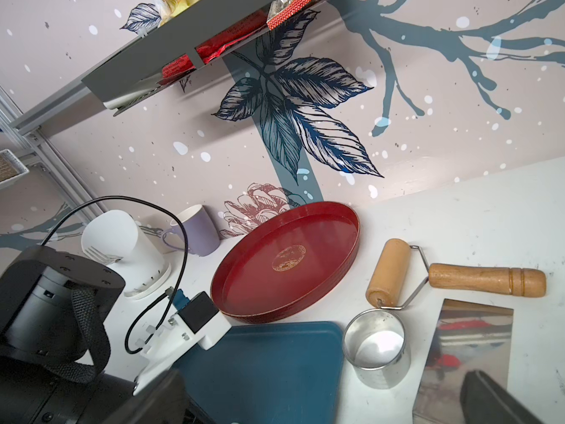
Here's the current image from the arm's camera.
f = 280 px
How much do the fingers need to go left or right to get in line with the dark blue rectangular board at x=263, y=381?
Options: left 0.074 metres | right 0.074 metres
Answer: left 0.074 metres
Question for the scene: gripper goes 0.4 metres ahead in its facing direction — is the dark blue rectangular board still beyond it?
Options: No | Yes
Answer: No
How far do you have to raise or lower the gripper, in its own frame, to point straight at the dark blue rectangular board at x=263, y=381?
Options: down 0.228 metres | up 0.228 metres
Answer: down 0.228 metres
